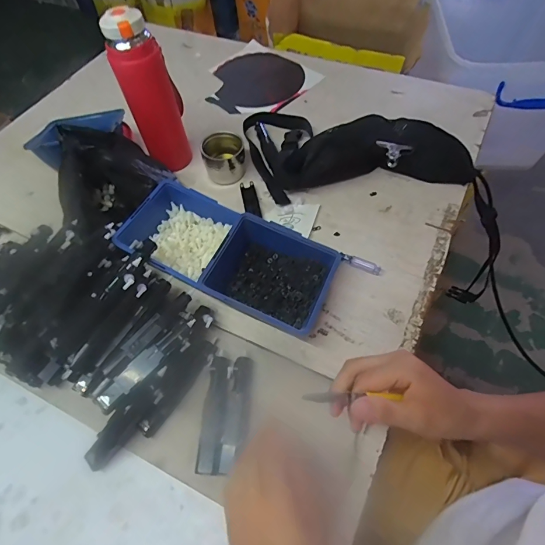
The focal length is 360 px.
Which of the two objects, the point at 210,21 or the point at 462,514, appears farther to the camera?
the point at 210,21

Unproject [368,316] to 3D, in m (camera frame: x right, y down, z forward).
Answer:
(0.119, 0.054, 0.446)

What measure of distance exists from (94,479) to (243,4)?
76.13 inches

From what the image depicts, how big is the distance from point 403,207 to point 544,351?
35.45 inches

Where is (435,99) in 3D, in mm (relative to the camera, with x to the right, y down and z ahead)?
(290, -309, 644)

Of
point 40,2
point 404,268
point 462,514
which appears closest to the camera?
point 462,514

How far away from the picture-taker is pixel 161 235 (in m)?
0.498

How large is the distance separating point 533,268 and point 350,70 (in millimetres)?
964

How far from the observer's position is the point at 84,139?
44.6 centimetres

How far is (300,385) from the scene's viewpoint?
41.4 cm

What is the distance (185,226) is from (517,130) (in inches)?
29.99

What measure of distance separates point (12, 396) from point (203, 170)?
400mm

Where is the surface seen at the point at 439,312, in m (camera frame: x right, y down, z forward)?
(0.531, 0.127, 1.150)

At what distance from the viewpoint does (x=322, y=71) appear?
694 millimetres

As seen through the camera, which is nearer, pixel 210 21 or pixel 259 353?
pixel 259 353

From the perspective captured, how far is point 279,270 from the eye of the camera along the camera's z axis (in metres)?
0.469

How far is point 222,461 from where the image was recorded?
377 mm

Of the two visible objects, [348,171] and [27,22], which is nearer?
[348,171]

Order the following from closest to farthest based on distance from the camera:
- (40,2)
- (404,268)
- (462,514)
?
(462,514), (404,268), (40,2)

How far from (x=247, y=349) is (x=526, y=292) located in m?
1.129

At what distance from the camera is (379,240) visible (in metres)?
0.501

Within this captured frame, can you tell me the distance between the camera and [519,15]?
86.7 cm

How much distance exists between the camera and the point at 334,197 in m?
0.539
